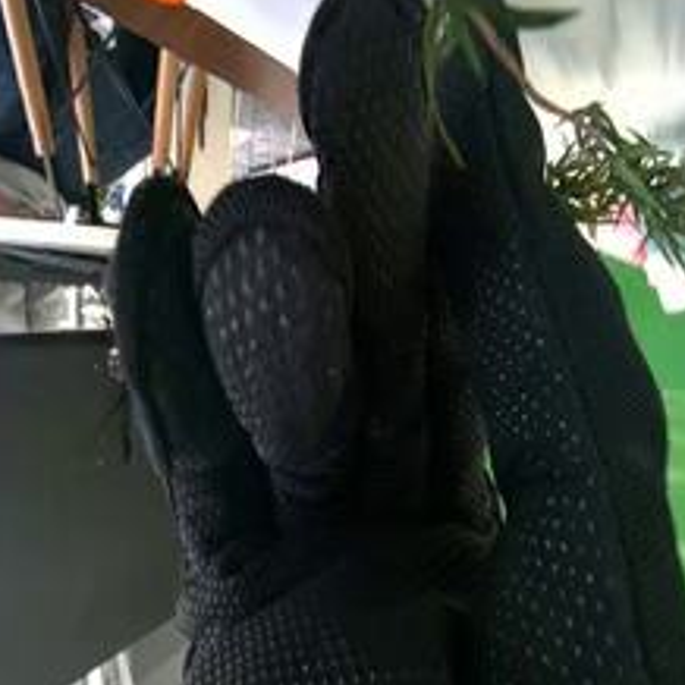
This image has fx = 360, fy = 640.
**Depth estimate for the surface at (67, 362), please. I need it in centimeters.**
67.7 centimeters

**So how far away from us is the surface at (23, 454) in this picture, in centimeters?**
62.5 centimeters

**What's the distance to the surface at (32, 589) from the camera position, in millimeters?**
623 millimeters

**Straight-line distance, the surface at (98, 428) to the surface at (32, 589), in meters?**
0.175 meters

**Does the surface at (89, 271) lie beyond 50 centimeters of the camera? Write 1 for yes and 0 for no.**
1

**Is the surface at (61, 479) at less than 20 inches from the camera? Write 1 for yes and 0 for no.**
0

